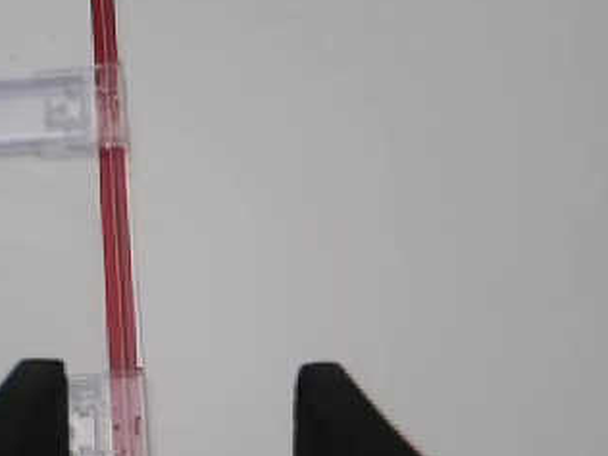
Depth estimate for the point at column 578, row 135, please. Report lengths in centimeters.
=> 39.2 centimeters
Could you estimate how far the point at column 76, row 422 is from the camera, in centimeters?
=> 31.6 centimeters
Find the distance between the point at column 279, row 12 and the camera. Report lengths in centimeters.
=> 40.1 centimeters
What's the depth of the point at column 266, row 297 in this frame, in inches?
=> 13.6 inches
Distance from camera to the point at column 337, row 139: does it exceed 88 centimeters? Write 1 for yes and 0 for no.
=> 0
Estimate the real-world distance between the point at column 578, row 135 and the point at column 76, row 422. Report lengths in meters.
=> 0.225 meters
